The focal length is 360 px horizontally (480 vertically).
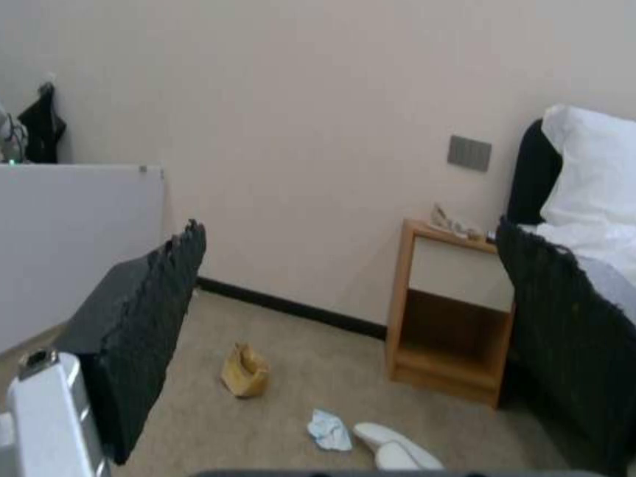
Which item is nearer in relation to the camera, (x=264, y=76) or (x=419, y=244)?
(x=419, y=244)

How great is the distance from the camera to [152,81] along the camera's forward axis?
5.280 ft

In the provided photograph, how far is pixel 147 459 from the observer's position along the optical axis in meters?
0.806

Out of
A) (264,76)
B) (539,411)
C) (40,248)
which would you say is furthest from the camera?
(264,76)

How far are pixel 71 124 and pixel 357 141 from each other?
1.342 m

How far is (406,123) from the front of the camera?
1509 millimetres

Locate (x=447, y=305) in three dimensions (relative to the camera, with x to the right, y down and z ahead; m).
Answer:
(0.540, 0.208, 1.470)

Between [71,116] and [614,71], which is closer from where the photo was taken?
[614,71]

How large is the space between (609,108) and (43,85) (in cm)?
246.4

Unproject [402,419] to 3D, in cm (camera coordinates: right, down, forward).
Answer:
(27.1, 43.2, 113.1)

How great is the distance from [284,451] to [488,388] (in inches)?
31.90

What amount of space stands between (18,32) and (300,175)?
1.401 metres

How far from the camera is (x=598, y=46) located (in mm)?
1369

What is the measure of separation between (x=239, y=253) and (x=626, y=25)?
1.709 meters

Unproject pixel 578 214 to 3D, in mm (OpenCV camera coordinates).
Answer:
(904, -62, 1215)

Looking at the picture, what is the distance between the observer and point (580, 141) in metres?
1.272

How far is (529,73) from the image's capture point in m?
1.421

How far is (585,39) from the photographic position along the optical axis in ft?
4.504

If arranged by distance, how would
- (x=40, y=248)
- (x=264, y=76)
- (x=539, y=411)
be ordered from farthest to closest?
(x=264, y=76) → (x=539, y=411) → (x=40, y=248)

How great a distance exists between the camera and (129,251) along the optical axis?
1459 millimetres

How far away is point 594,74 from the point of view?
1.387m

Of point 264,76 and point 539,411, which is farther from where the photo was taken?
point 264,76

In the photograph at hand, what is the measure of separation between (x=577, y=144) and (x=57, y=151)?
2227mm
